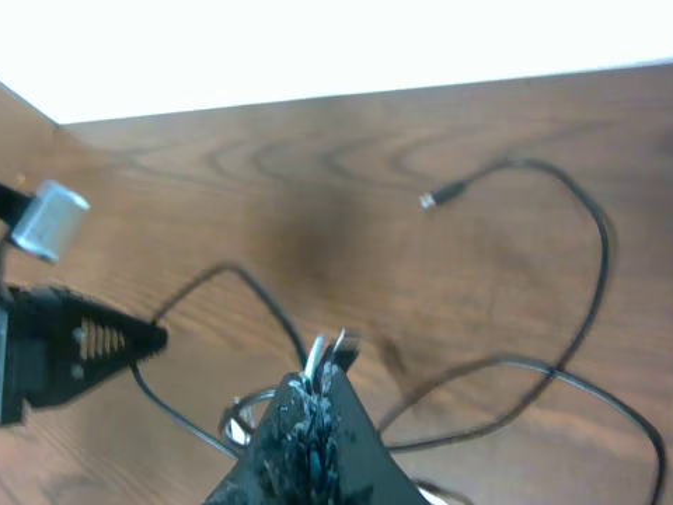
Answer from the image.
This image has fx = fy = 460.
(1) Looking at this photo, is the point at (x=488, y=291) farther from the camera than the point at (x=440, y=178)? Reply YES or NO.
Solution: NO
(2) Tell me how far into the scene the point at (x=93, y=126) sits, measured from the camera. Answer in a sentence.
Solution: I'd say 852 mm.
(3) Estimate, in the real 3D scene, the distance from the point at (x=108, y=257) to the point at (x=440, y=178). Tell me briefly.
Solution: Approximately 488 mm.
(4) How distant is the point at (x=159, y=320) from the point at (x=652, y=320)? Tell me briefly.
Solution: Roughly 501 mm.
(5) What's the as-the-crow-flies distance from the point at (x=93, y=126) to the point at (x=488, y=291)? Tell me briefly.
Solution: Estimated: 803 mm.
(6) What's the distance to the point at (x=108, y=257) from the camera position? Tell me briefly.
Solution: Roughly 654 mm.
